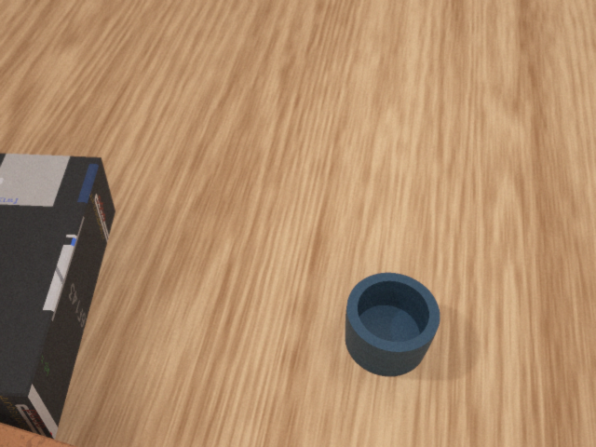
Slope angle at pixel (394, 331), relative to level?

about 0 degrees

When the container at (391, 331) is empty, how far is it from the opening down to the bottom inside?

about 1.6 centimeters

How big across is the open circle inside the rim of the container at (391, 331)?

about 2.6 centimeters

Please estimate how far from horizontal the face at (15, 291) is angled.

about 0 degrees

